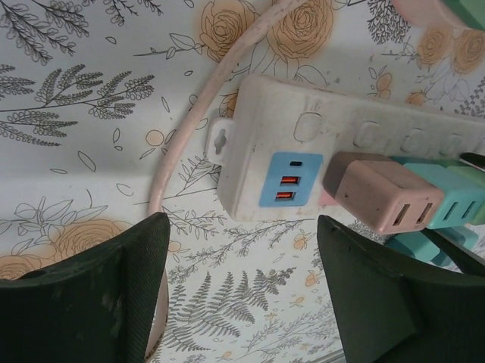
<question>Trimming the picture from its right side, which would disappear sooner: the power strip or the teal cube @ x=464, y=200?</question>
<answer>the teal cube</answer>
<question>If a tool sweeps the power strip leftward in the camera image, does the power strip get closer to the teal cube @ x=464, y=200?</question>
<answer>no</answer>
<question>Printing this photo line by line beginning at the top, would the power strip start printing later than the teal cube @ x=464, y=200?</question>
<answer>no</answer>
